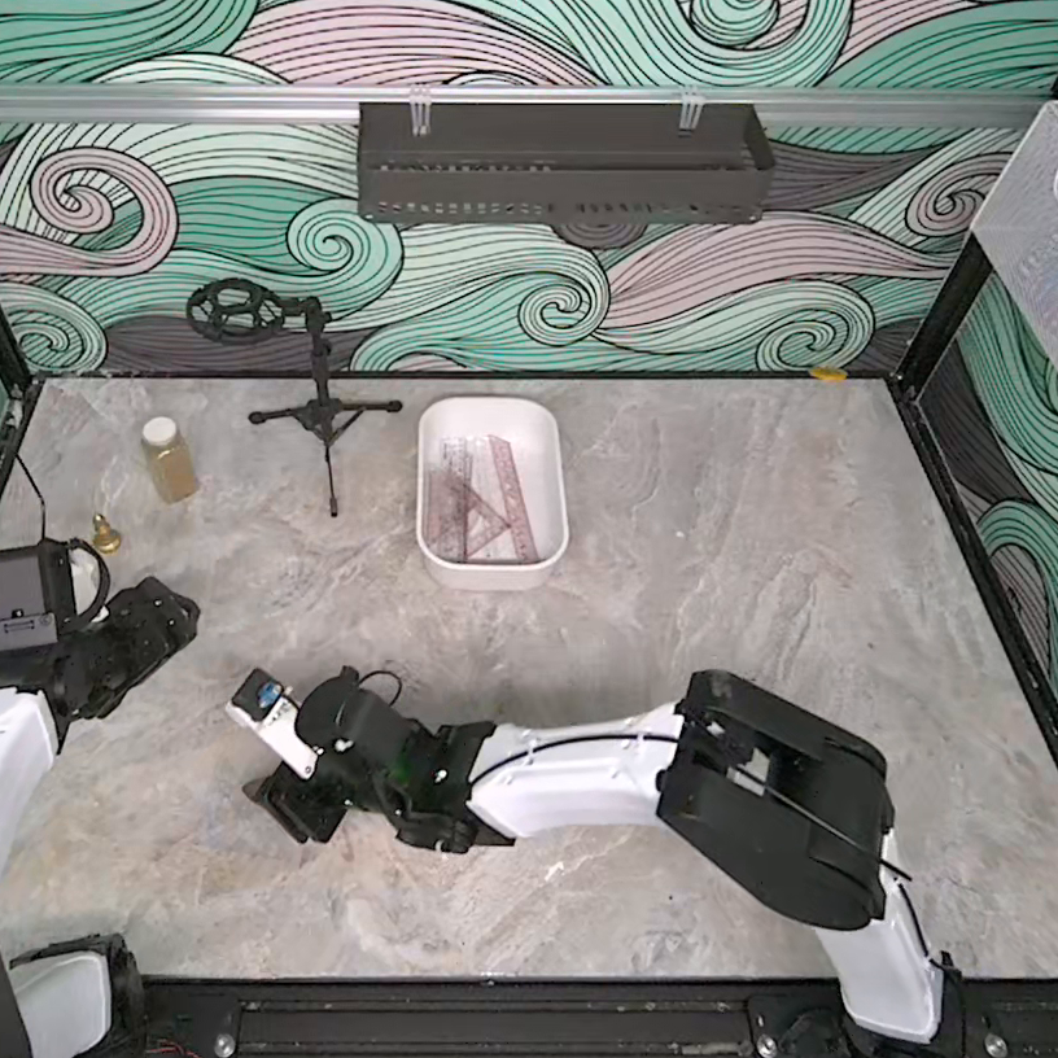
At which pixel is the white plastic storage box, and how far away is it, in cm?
(492, 479), 112.4 cm
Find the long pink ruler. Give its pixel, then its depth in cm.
(517, 512), 108.6 cm
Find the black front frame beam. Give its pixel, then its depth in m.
(495, 1030), 0.774 m
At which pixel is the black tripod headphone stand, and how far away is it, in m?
(244, 310), 0.943 m
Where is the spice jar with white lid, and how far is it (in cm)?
(176, 475), 108.5 cm
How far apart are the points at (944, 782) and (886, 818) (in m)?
0.44
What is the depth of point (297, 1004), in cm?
78.0
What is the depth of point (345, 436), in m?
1.16
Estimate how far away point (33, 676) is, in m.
0.60
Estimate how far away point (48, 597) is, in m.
0.69
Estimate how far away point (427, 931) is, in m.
0.81
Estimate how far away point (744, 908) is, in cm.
82.1
